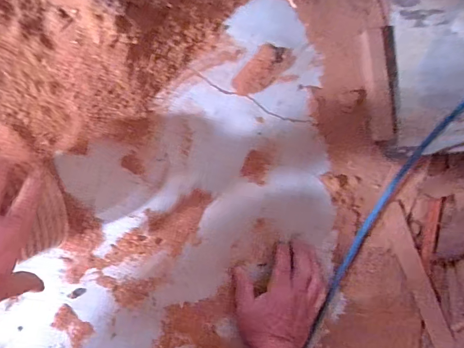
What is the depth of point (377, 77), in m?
0.482
